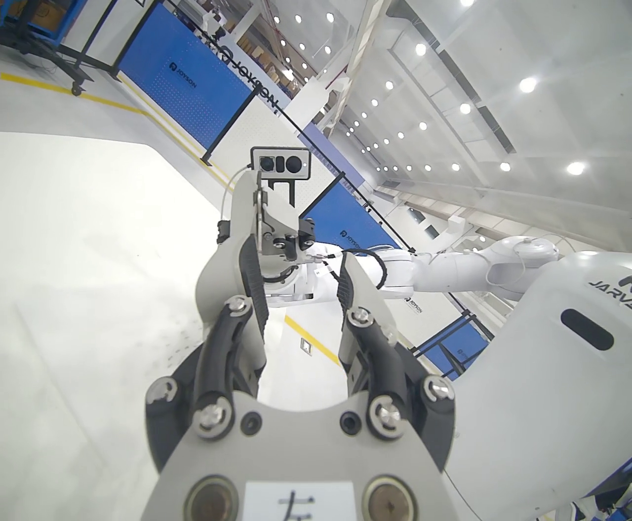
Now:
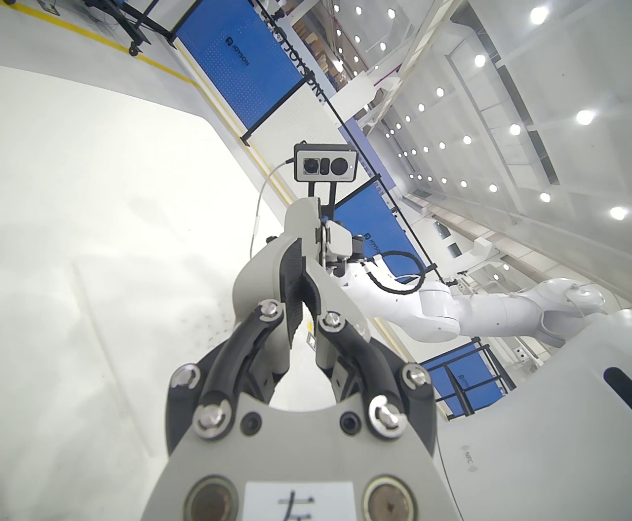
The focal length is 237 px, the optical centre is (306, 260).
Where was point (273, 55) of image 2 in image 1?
[220, 74]
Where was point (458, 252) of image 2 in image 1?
[435, 234]
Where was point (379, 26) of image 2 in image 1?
[321, 31]
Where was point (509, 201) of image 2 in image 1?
[472, 176]
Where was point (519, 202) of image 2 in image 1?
[482, 175]
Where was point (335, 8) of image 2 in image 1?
[276, 19]
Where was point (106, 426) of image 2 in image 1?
[62, 456]
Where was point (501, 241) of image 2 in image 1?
[472, 215]
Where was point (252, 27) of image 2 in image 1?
[194, 50]
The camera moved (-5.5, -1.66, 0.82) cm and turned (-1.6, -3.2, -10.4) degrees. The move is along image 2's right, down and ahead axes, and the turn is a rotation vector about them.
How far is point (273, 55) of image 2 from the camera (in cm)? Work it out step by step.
Match in image 1: (220, 74)
Lens distortion: too large to triangulate
Depth ≈ 257.1 cm
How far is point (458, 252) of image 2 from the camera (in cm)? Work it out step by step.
Match in image 1: (435, 234)
Lens distortion: small
Without the rotation = (435, 234) rotated by (1.6, 3.2, 10.4) degrees = (456, 252)
Disparity in x = 456 - 458 = -2 px, too small to triangulate
Depth ≈ 583.2 cm
